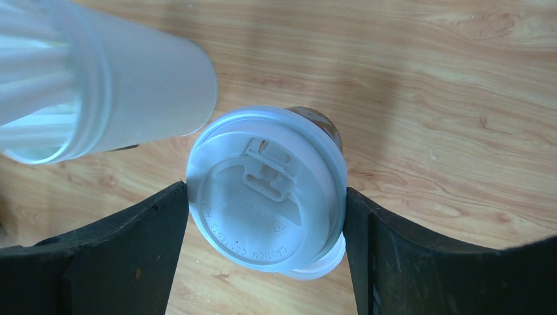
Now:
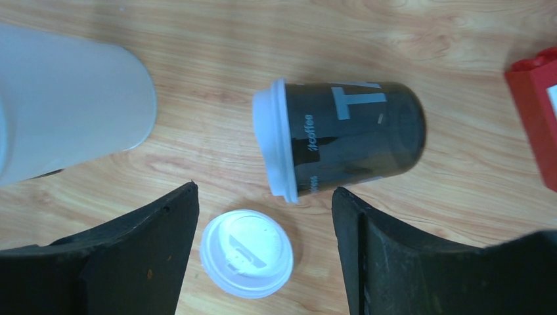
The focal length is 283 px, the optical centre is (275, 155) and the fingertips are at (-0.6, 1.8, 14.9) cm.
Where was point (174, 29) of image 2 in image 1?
[238, 21]
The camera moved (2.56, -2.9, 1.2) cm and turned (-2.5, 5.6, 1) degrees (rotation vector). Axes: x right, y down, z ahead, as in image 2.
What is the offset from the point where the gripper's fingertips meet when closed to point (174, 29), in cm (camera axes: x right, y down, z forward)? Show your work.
Same point in image 1: (238, 21)
Lens distortion: small
With the camera's turn undone = (238, 21) rotated by (2.5, -5.6, -1) degrees = (206, 4)
Parallax in x = 206 - 174 = 32 px
Pixels from centre = 206 - 275 = -69 px
Depth = (focal length * move right - pixels from centre * move ahead) / parallax = (283 * 2.56 - (-69) * 1.2) / 32 = (724.48 - (-82.8)) / 32 = 807.28 / 32 = 25.2 cm
Right of the camera ~ -9.1 cm
Down from the camera ~ -11.4 cm
From the fingertips = (right, down, depth) - fingertips = (-9.1, -11.4, 25.2) - (-0.6, 1.8, 14.9) = (-8.5, -13.2, 10.3) cm
Would closing now pinch that exact spot? no
